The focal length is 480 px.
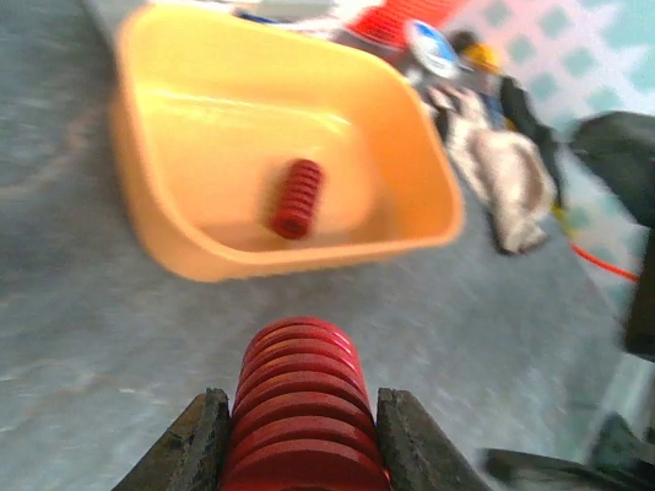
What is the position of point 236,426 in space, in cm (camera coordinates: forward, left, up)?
(8.5, 1.7, -3.3)

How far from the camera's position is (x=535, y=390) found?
447mm

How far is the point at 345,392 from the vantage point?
9.1 centimetres

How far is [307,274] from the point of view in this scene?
34.4 cm

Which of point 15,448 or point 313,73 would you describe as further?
point 313,73

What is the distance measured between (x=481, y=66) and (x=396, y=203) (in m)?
0.355

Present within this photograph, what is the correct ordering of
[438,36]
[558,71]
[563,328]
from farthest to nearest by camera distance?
[558,71]
[563,328]
[438,36]

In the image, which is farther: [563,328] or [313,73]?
[563,328]

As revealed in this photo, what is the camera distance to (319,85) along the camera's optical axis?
0.391 m

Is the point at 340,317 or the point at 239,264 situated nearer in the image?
the point at 239,264

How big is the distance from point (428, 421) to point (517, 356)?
41.6 cm

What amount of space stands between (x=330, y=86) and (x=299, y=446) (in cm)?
35.9

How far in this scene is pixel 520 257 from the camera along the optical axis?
1.752 ft

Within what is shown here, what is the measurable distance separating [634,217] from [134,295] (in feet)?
0.785

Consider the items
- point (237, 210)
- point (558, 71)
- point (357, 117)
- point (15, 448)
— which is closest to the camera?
point (15, 448)

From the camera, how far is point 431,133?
0.398m

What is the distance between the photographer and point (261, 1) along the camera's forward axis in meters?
0.308

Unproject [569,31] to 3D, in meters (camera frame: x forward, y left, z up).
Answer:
(0.626, -0.307, 0.271)

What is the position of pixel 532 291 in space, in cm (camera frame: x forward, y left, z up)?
(52.0, -22.1, -5.0)

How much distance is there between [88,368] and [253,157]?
0.189 metres

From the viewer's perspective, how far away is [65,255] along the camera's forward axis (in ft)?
0.821

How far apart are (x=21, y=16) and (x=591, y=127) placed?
0.325 meters

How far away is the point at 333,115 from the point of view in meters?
0.424
